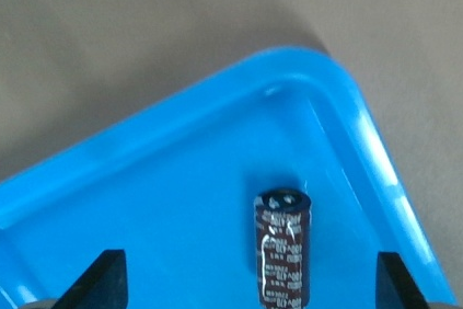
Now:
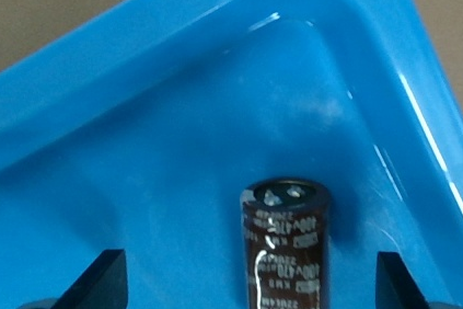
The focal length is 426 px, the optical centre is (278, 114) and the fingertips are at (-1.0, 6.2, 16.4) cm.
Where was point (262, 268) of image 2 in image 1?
[266, 246]
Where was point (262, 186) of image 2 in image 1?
[267, 194]
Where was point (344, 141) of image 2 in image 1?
[320, 166]
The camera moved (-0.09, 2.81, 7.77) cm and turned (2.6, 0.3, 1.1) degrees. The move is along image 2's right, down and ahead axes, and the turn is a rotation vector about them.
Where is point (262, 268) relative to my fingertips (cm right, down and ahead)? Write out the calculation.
Match in image 1: (266, 246)
Lens distortion: small
Corrected for the turn = (266, 246) rotated by (-2.6, -0.3, -1.1) degrees = (266, 268)
Parallax in x = 266 − 262 = 4 px, too small to triangulate
Depth ≈ 13.4 cm
Right of the camera = (x − centre x) × depth ÷ focal length = (262 − 278) × 13.4 ÷ 426 = -0.5 cm
Down from the camera = (y − centre y) × depth ÷ focal length = (268 − 114) × 13.4 ÷ 426 = 4.8 cm
Offset = (right, down, depth) − fingertips = (-0.5, 4.8, 13.4) − (-1.0, 6.2, 16.4) = (0.5, -1.4, -3.0) cm
Would the fingertips close on that exact spot? maybe
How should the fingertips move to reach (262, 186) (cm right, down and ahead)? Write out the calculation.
Match in image 1: (267, 194)
Lens distortion: small
Corrected for the turn = (267, 194) rotated by (-2.6, -0.3, -1.1) degrees = (266, 214)
Parallax in y = 214 − 186 = 28 px
Pixels from centre = 214 − 114 = 100 px
Depth = (focal length × move down − pixels from centre × move ahead) ÷ parallax = (426 × 2.81 − 100 × 7.77) ÷ 28 = (1197.06 − 777) ÷ 28 = 420.06 ÷ 28 = 15.0 cm
Right of the camera = (x − centre x) × depth ÷ focal length = (262 − 278) × 15.0 ÷ 426 = -0.6 cm
Down from the camera = (y − centre y) × depth ÷ focal length = (186 − 114) × 15.0 ÷ 426 = 2.5 cm
Offset = (right, down, depth) − fingertips = (-0.6, 2.5, 15.0) − (-1.0, 6.2, 16.4) = (0.4, -3.7, -1.4) cm
Would the fingertips close on that exact spot? no
